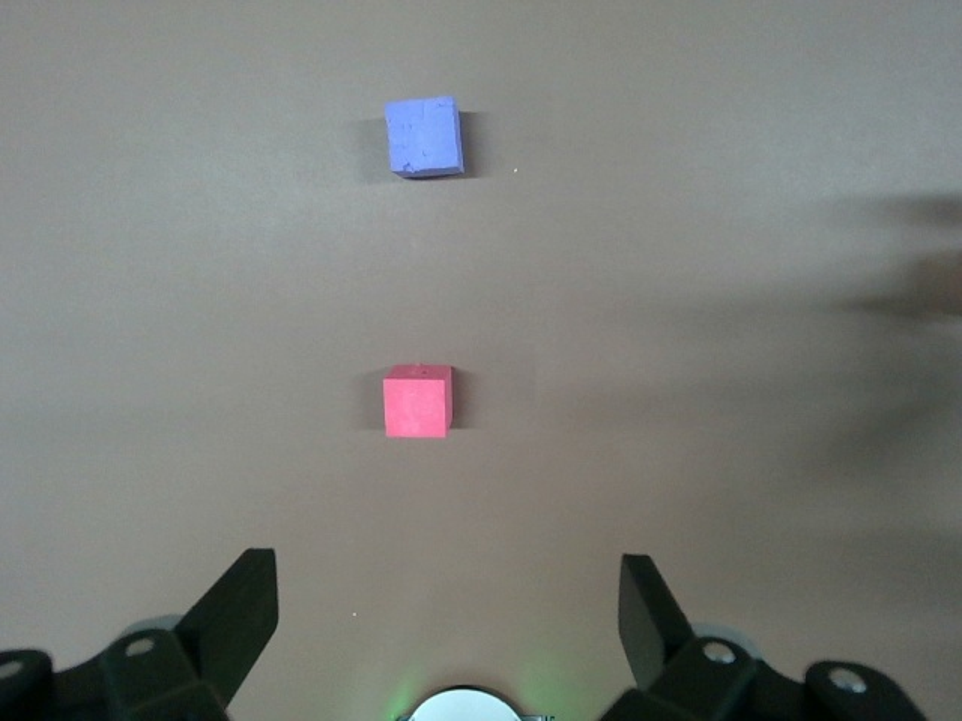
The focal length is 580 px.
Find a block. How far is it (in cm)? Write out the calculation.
Location: (423, 123)
Edge pixels: (388, 141), (459, 134)
Span in pixels = sqrt((459 - 388)^2 + (141 - 134)^2) = 71 px
True span ≈ 6.4 cm
Distance from the camera = focal length * true span / span in pixels = 580 * 6.4 / 71 = 52.3 cm
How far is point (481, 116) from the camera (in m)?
0.559
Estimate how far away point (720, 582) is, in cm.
65.6
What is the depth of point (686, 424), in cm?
61.7
